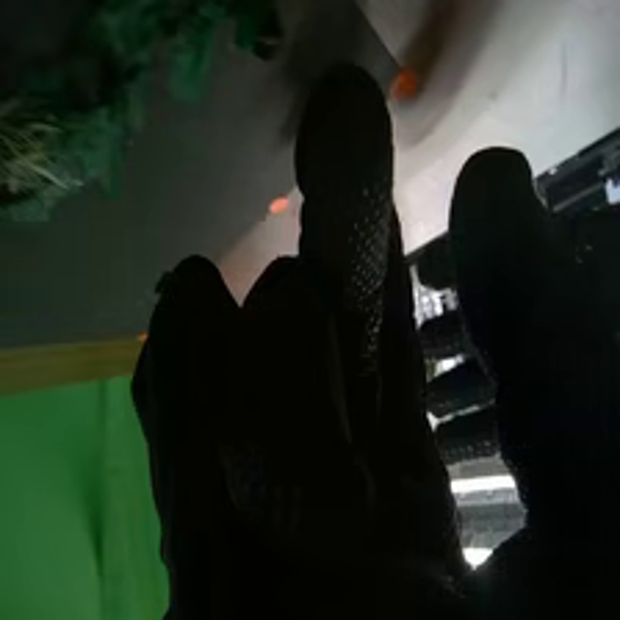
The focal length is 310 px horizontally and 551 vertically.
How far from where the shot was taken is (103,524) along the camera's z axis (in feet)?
3.601

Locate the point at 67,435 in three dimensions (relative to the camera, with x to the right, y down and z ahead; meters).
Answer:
(-0.834, 0.246, 1.054)

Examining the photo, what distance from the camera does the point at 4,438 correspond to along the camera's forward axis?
3.030 feet

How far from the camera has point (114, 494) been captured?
1.139 meters

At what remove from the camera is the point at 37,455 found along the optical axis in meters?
0.980

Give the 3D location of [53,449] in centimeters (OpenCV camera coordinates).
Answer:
(-84.9, 26.2, 101.6)

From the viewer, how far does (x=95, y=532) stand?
1.075 meters

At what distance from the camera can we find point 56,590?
972 mm

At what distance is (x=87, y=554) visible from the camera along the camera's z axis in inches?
41.19

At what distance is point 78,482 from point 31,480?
0.414 feet

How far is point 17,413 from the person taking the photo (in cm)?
95.6

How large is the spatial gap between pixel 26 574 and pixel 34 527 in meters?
0.072

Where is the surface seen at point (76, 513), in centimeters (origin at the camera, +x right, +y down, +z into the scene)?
(-79.5, 38.9, 104.0)

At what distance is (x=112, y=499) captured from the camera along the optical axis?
1.131m
